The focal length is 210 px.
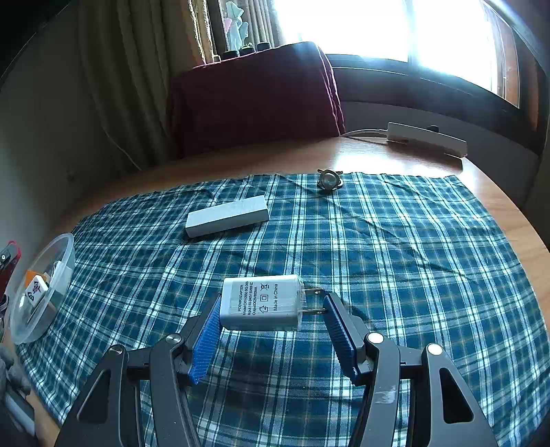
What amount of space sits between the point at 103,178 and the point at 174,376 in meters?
0.899

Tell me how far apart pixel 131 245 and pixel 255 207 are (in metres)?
0.170

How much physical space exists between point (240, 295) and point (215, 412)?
0.263ft

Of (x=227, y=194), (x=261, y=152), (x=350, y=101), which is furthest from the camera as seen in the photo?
(x=350, y=101)

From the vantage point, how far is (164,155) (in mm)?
613

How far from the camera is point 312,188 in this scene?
25.4 cm

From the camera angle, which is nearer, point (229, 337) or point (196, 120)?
point (229, 337)

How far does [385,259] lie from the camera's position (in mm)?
162

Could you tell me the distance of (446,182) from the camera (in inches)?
9.25

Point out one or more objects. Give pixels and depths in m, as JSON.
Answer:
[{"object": "white power adapter", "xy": [263, 307], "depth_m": 0.105}, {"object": "grey block", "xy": [227, 216], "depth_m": 0.213}, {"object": "plaid cloth", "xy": [412, 258], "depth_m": 0.158}]

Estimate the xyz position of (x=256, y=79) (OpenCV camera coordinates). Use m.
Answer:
(-0.046, -0.369, 0.375)

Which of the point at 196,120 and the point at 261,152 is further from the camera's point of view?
the point at 196,120

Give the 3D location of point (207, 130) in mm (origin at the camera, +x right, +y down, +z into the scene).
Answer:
(-183, -295, 481)

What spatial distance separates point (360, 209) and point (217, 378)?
206 mm

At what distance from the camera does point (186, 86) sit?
1.368 feet

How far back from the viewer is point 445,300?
12.3 cm

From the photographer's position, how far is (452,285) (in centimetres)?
13.0

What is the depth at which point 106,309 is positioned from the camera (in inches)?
6.29
